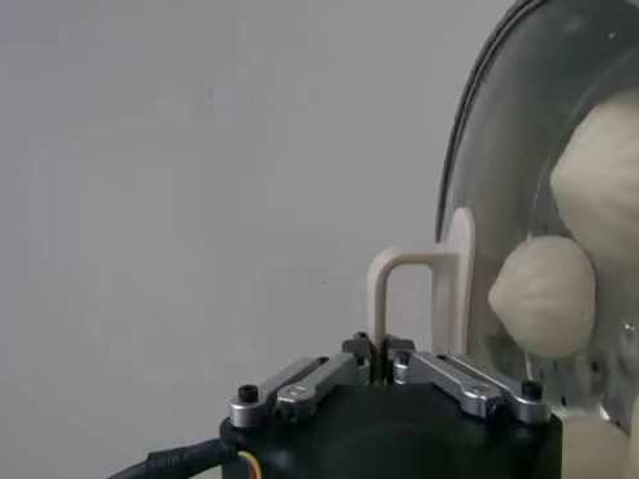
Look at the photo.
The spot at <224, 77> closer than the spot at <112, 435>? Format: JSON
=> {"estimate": true}
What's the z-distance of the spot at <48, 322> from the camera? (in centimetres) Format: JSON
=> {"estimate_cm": 58.4}
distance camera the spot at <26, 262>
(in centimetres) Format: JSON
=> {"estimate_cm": 56.8}
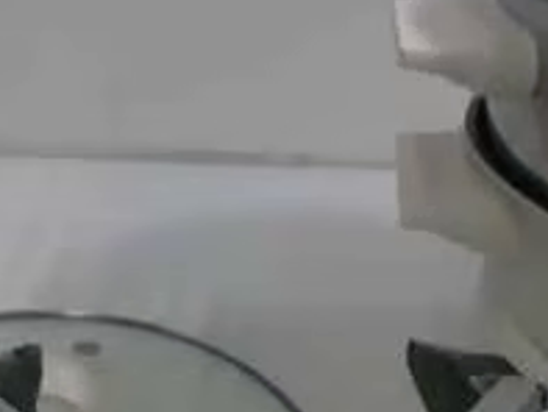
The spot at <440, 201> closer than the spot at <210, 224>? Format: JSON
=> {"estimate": true}
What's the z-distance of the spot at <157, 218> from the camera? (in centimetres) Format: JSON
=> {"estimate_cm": 61.9}
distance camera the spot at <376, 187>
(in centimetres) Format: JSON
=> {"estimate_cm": 67.5}
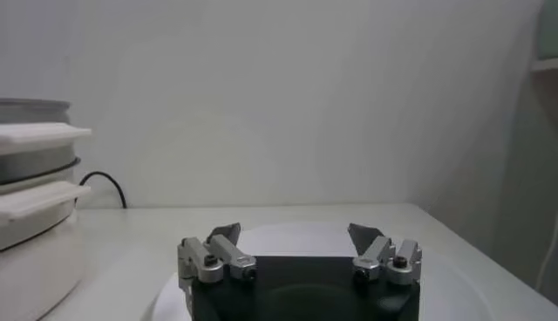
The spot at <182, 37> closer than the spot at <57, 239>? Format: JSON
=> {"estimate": false}
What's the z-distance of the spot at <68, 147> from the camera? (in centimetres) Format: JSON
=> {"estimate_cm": 33.2}
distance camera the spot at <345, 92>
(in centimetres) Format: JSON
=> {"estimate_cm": 58.6}
